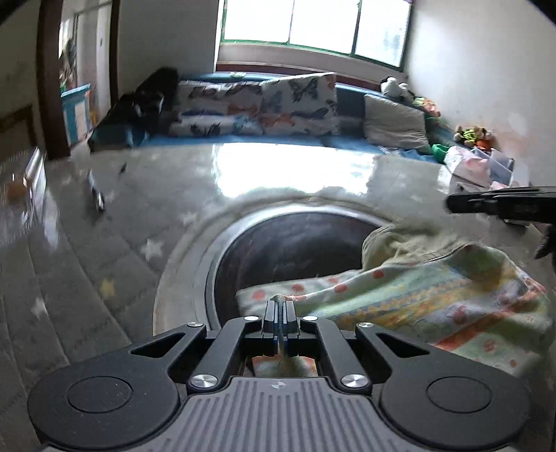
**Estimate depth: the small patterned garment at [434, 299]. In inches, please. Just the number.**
6.9

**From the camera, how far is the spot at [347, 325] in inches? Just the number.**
6.4

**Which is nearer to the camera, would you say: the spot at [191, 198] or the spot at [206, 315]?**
spot at [206, 315]

